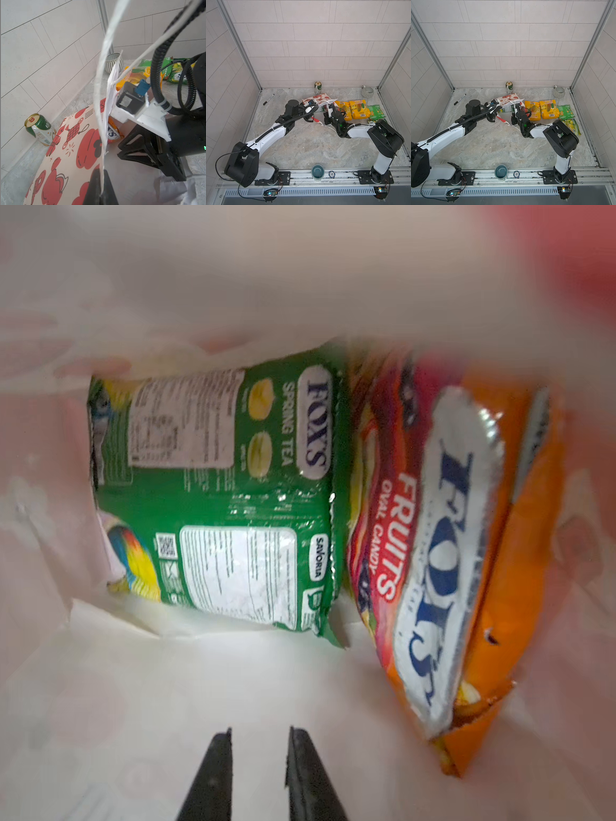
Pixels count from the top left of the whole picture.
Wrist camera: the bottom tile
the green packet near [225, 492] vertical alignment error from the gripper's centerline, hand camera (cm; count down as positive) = -3.6
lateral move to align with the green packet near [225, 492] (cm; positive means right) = -1.3
